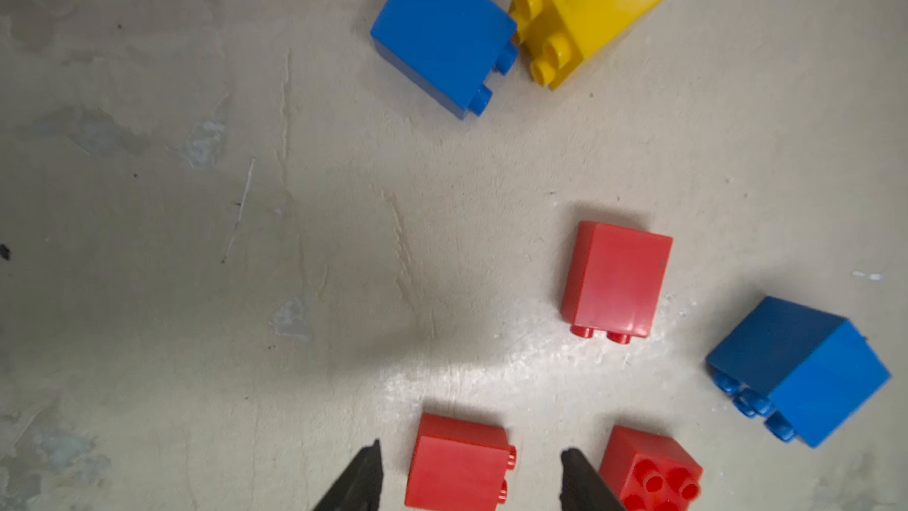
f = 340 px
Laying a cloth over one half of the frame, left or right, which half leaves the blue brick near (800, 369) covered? Right
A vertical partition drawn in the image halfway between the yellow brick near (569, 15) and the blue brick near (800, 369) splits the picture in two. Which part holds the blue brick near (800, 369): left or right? Right
